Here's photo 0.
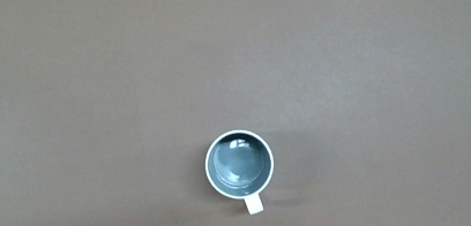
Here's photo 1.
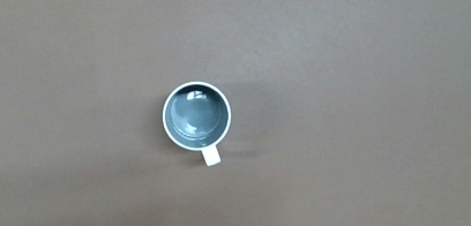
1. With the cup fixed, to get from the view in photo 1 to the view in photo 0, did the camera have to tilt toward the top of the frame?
Yes.
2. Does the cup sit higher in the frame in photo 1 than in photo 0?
Yes.
